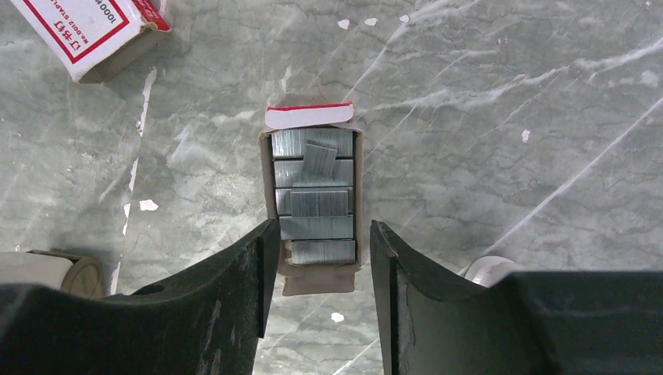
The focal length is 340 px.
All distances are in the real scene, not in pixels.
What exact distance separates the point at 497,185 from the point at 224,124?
12.8cm

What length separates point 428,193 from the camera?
0.528ft

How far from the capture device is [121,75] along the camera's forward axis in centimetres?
14.1

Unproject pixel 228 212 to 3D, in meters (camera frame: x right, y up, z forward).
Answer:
(-0.052, -0.013, 0.163)

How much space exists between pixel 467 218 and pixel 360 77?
0.278 feet

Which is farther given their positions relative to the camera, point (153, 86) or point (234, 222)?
point (234, 222)

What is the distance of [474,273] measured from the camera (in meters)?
0.170

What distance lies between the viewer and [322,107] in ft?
0.442

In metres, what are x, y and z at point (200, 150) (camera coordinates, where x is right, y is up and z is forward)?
(-0.062, 0.016, 0.152)

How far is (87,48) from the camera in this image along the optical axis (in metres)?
0.121

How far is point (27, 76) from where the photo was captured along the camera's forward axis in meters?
0.141

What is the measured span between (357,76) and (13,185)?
0.167m

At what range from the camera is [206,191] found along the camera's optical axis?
6.27 inches

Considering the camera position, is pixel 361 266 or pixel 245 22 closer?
pixel 245 22

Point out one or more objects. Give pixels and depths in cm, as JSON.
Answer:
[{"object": "open tray", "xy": [312, 283], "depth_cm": 17.4}]

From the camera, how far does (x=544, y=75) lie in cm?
14.3

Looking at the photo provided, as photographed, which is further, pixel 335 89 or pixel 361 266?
pixel 361 266
